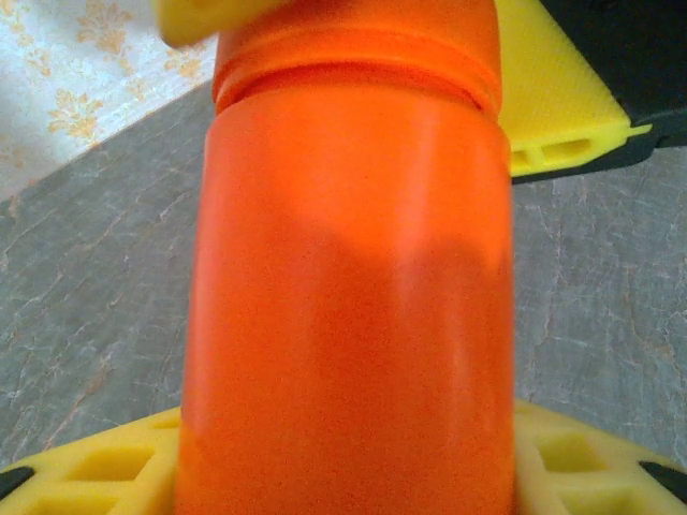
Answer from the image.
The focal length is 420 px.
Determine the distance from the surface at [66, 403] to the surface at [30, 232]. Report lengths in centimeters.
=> ~19.0 cm
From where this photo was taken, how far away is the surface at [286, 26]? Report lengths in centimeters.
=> ~6.0 cm
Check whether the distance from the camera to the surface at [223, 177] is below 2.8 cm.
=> nope
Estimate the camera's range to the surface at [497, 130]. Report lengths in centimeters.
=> ~6.6 cm
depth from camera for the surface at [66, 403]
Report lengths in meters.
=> ~0.279 m
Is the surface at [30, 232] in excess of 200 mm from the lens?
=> yep
